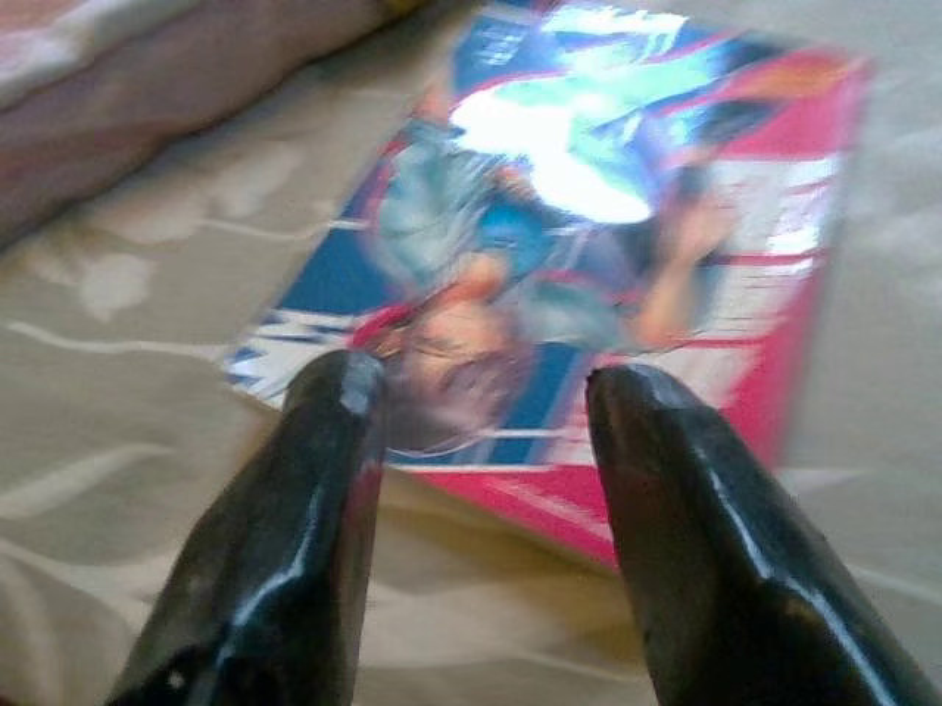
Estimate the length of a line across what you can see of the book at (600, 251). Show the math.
True span: about 15.7 cm
Endpoints: (382, 150), (804, 346)
Span in pixels = sqrt((804 - 382)^2 + (346 - 150)^2) = 465 px
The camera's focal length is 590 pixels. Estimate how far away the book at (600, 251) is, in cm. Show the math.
Depth = focal length * true span / span in pixels = 590 * 15.7 / 465 = 19.9 cm
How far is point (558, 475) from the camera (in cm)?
15.6
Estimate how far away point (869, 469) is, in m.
0.15
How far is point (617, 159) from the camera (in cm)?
20.5
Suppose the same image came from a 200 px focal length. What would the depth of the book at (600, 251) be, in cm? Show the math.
Depth = focal length * true span / span in pixels = 200 * 15.7 / 465 = 6.8 cm
